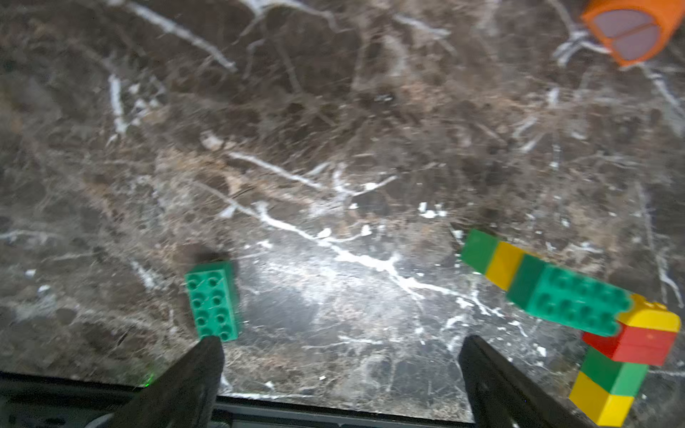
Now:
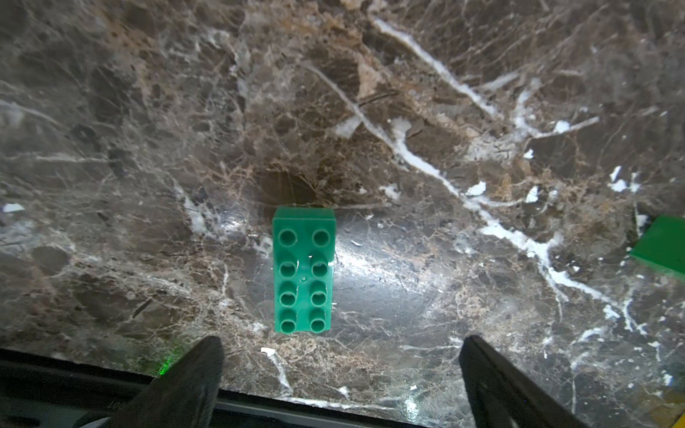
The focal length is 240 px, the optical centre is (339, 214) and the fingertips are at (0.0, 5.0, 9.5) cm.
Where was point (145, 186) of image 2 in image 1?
[115, 264]
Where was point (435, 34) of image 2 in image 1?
[268, 152]
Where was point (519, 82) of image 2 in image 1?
[331, 167]
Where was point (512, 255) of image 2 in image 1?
[366, 272]
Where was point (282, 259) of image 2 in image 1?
[193, 297]
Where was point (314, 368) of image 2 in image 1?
[244, 369]
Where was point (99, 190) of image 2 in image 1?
[89, 271]
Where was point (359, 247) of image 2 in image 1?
[254, 281]
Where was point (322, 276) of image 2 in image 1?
[219, 304]
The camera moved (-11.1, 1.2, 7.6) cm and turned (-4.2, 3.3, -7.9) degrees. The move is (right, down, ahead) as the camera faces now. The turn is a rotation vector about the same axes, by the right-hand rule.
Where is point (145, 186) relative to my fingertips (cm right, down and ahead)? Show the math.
Same point in image 1: (115, 264)
Lens distortion: small
Corrected for the turn = (115, 264) rotated by (4.2, -3.3, 7.9) degrees = (86, 215)
Parallax in x = 86 - 145 = -59 px
Pixels from centre = 86 - 339 = -253 px
Depth = (focal length * move right - pixels from centre * move ahead) / parallax = (240 * (-11.1) - (-253) * 7.6) / (-59) = (-2664 - (-1922.8)) / (-59) = -741.2 / (-59) = 12.6 cm
Right of the camera = (x - centre x) * depth / focal length = (145 - 339) * 12.6 / 240 = -10.2 cm
Down from the camera = (y - centre y) * depth / focal length = (186 - 214) * 12.6 / 240 = -1.5 cm
Offset = (right, down, depth) - fingertips = (-10.2, -1.5, 12.6) - (0.0, 5.0, 9.5) = (-10.2, -6.5, 3.1) cm
Between the fingers? no
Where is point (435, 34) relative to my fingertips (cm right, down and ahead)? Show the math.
Same point in image 1: (268, 152)
Lens distortion: small
Corrected for the turn = (268, 152) rotated by (4.2, -3.3, 7.9) degrees = (262, 121)
Parallax in x = 262 - 435 = -173 px
Pixels from centre = 262 - 339 = -77 px
Depth = (focal length * move right - pixels from centre * move ahead) / parallax = (240 * (-11.1) - (-77) * 7.6) / (-173) = (-2664 - (-585.2)) / (-173) = -2078.8 / (-173) = 12.0 cm
Right of the camera ~ 4.8 cm
Down from the camera ~ -8.4 cm
Offset = (right, down, depth) - fingertips = (4.8, -8.4, 12.0) - (0.0, 5.0, 9.5) = (4.8, -13.4, 2.5) cm
Between the fingers? no
